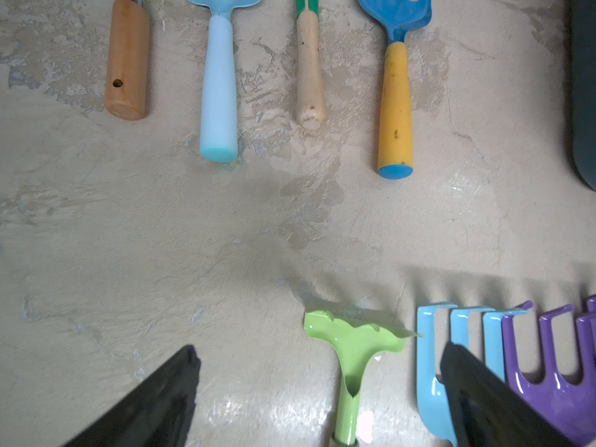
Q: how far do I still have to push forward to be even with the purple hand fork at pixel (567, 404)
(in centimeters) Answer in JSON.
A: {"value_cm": 4.2}
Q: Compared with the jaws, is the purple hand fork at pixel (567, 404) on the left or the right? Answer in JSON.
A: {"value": "right"}
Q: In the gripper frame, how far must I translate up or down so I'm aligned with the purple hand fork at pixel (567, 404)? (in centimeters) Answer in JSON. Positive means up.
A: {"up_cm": -10.7}
